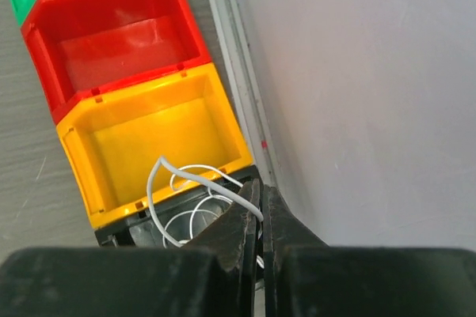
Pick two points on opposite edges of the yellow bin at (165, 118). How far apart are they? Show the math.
True size ≈ 18.0 cm
Opposite edges: (74, 171), (230, 107)
Apparent size = √((230 - 74)² + (171 - 107)²) = 169 px
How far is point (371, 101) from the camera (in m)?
0.260
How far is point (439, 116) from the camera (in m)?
0.199
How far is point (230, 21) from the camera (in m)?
0.504
